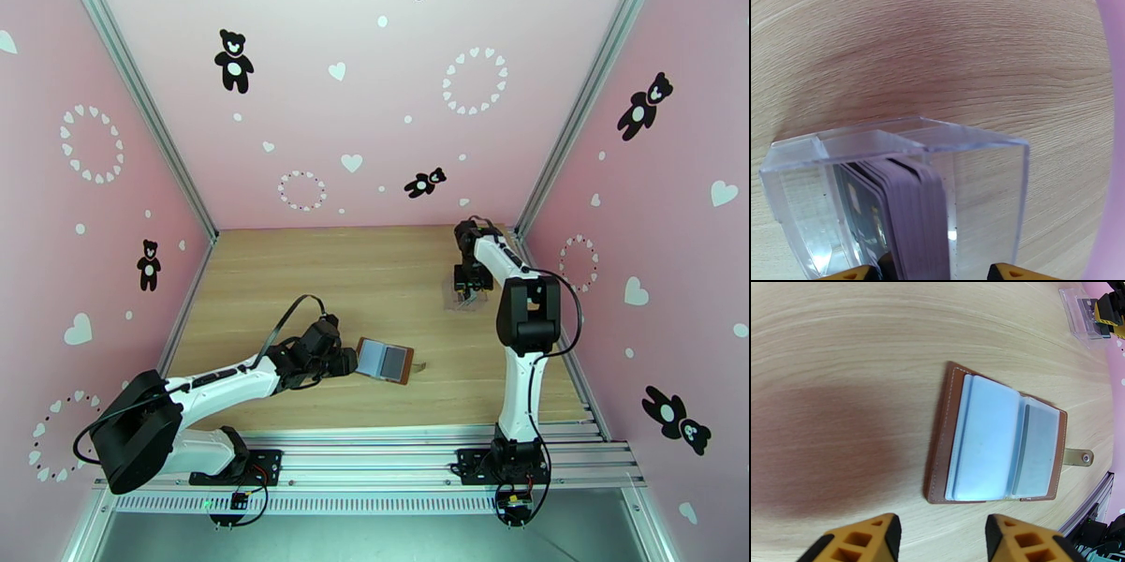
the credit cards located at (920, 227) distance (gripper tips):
0.038 m
